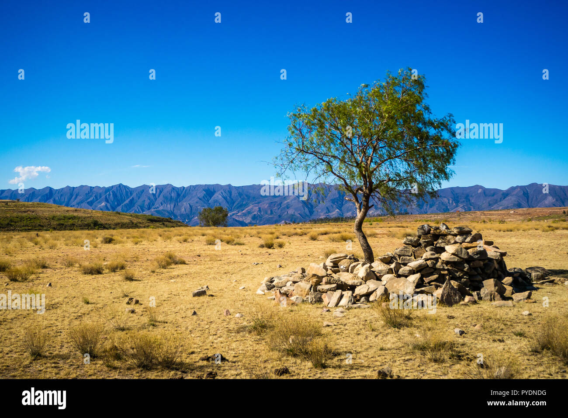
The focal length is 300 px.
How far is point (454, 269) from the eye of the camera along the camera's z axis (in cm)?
1170

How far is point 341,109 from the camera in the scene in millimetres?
14703

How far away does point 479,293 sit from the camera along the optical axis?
1123 cm

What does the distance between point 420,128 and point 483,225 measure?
52.5m

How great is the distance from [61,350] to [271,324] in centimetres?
532

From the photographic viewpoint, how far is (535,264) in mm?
17328

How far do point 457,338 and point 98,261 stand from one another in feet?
71.6

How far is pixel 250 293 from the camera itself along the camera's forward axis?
44.5 feet

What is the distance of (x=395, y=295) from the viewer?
418 inches

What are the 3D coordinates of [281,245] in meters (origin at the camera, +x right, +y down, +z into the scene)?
(-0.24, 3.61, 29.55)

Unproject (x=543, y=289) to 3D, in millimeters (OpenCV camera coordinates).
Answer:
(10365, 3205, 11945)

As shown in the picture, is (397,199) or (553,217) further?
(553,217)

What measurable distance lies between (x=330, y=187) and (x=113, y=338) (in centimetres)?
1186

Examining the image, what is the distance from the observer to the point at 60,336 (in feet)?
27.2

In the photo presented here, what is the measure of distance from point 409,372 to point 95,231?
5767 cm

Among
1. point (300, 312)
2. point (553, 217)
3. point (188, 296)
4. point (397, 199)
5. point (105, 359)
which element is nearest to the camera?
point (105, 359)

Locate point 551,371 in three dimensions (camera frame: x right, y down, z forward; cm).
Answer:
(509, 309, 569)

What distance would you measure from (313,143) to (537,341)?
11.6 m

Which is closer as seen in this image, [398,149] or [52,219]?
[398,149]

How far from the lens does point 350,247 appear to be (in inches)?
1048

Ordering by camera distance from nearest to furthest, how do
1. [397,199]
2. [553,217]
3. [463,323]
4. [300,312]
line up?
[463,323]
[300,312]
[397,199]
[553,217]

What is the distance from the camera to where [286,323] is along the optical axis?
796cm

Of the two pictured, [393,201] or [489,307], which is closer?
[489,307]
